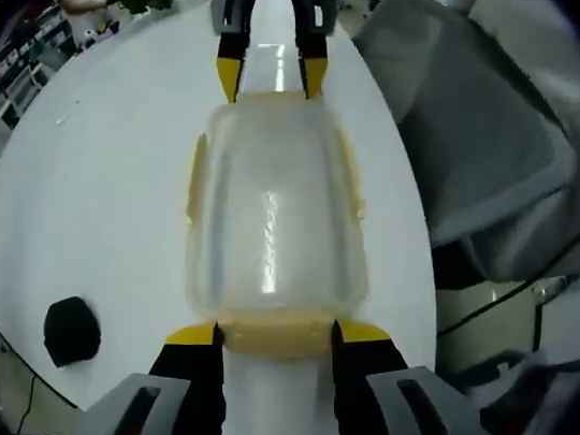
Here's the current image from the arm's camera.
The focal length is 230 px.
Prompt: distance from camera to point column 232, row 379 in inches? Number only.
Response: 5.6

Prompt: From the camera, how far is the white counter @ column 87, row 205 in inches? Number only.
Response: 7.5

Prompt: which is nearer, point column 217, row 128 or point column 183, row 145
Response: point column 217, row 128

